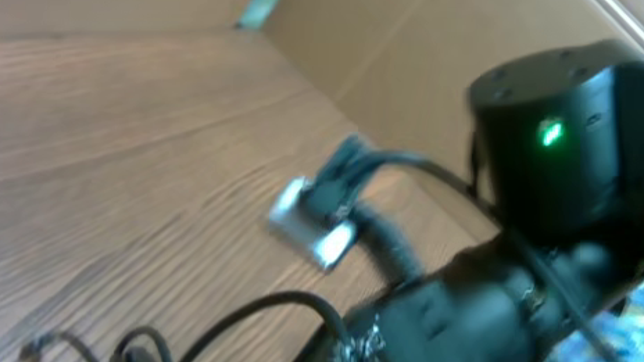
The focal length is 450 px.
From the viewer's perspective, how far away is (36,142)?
42.9 cm

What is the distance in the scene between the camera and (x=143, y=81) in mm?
587

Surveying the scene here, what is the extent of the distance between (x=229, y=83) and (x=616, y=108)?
0.61m

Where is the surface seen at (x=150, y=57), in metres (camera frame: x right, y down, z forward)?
(-0.227, -0.164, 0.631)

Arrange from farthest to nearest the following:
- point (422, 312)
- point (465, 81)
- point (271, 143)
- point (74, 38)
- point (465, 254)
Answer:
point (465, 81)
point (271, 143)
point (74, 38)
point (465, 254)
point (422, 312)

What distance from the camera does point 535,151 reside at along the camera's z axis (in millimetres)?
170

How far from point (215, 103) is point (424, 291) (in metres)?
0.54

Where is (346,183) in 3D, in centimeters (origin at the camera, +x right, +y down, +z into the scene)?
(1.1, 0.1, 20.3)

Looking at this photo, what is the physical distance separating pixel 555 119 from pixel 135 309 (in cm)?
34.1

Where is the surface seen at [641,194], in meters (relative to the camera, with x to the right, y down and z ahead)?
(0.135, 0.006, 0.179)

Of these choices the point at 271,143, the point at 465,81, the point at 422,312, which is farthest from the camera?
the point at 465,81

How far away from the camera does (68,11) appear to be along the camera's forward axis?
539 millimetres

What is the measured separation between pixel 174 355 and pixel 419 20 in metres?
0.67

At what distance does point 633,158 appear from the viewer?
173mm

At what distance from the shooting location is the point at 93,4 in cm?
56.1

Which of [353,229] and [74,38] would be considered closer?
[353,229]

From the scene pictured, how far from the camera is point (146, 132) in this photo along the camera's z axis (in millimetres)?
525

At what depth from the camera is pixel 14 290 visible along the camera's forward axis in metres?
0.33

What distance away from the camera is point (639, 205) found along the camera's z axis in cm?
18.1

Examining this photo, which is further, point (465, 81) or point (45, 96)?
point (465, 81)

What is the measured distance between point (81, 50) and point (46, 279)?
1.029ft

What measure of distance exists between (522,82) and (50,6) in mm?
522
